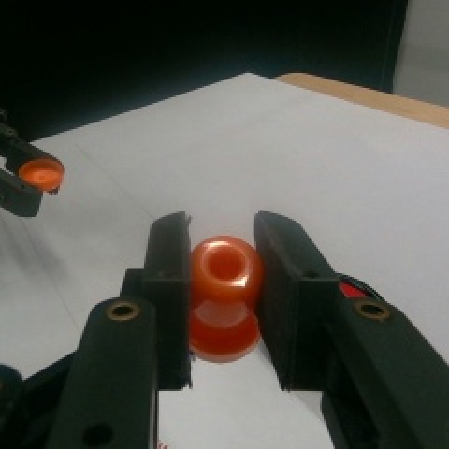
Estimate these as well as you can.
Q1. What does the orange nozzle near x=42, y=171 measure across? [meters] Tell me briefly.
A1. Around 0.026 m across.

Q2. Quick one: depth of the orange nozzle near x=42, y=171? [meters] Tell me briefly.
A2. Roughly 0.260 m from the viewpoint.

